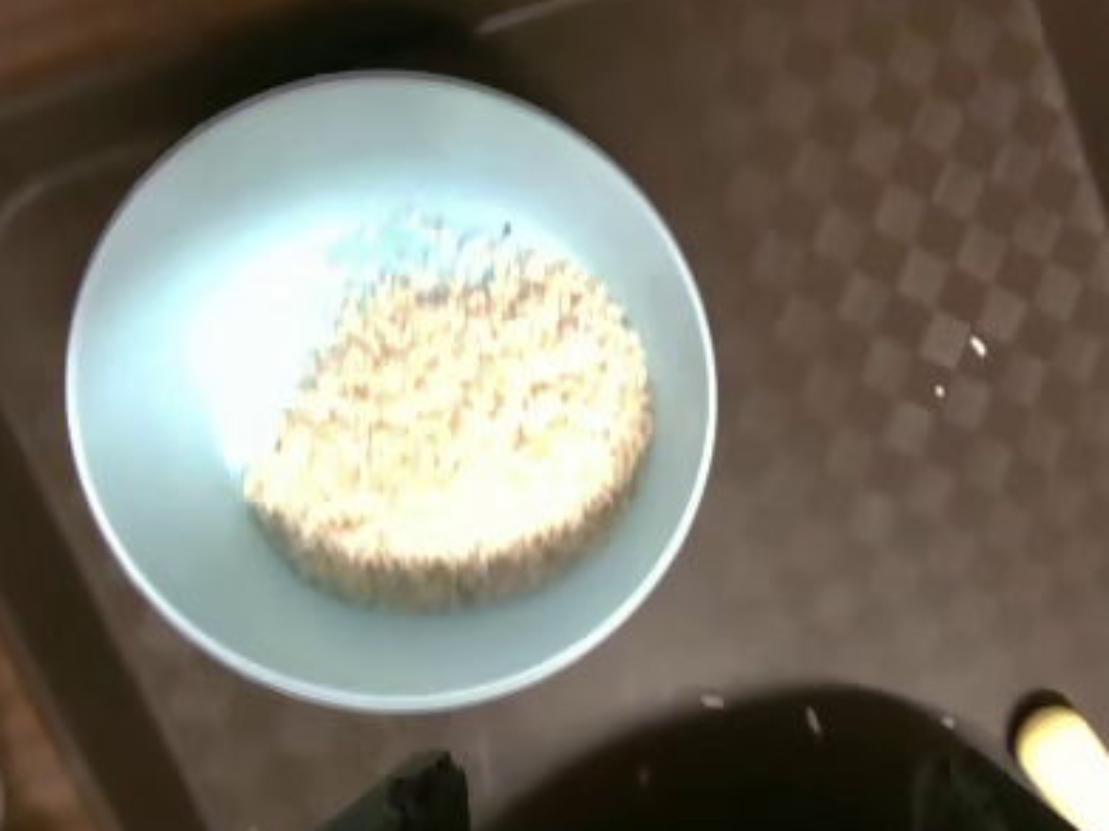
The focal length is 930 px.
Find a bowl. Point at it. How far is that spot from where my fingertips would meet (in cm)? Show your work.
Where the fingertips would meet: at (676, 795), depth ≈ 9.5 cm
Bowl: at (347, 154), depth ≈ 18.8 cm
Forward = object depth - fingertip depth = 18.8 - 9.5 = 9.3 cm
Right of the fingertips ≈ -6.8 cm
Down from the fingertips ≈ -9.8 cm
Total distance = √(forward² + right² + down²) = √(9.3² + (-6.8)² + (-9.8)²) = 15.1 cm
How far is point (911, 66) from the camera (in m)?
0.236
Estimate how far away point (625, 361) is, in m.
0.212
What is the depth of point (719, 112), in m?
0.229
